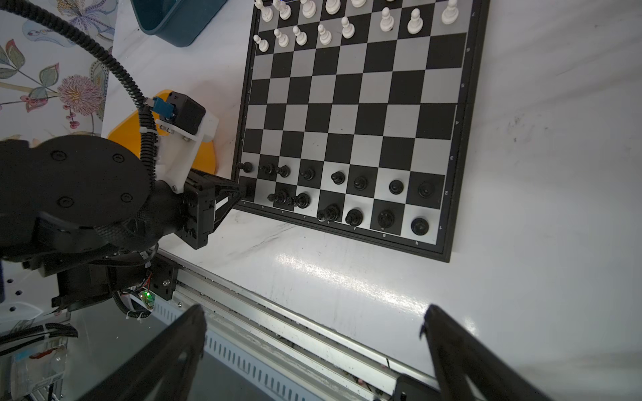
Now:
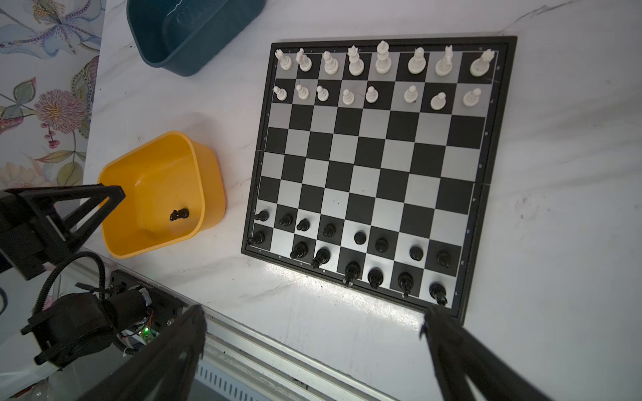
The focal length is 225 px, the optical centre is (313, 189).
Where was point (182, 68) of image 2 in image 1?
[178, 36]
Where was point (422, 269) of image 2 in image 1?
[404, 204]
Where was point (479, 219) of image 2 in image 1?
[463, 142]
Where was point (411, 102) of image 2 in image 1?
[388, 29]
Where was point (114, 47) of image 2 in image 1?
[125, 33]
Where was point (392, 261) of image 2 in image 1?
[372, 199]
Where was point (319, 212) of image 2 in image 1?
[299, 156]
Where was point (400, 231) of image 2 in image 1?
[380, 166]
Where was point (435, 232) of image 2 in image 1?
[415, 163]
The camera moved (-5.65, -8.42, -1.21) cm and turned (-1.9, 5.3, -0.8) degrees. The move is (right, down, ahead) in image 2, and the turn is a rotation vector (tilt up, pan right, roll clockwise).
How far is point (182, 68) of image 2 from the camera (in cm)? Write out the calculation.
Match in image 1: (178, 36)
Lens distortion: small, but non-square pixels can throw off triangulation
Estimated depth ≈ 39.6 cm
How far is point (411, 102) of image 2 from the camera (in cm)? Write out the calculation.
Match in image 1: (388, 29)
Lens distortion: small, but non-square pixels can throw off triangulation
Estimated depth ≈ 28.4 cm
